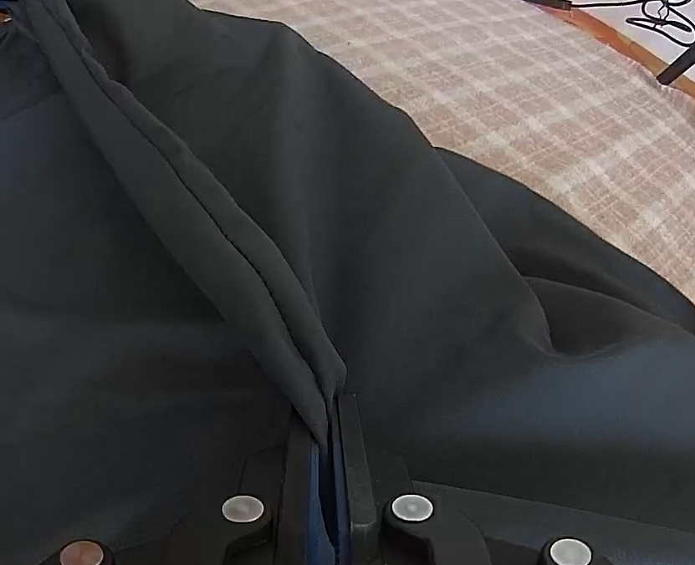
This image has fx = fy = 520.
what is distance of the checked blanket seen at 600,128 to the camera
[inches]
12.3
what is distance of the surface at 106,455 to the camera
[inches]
6.0
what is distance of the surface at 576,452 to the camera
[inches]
6.3
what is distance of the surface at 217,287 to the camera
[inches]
5.4
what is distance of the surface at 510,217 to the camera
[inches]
9.1
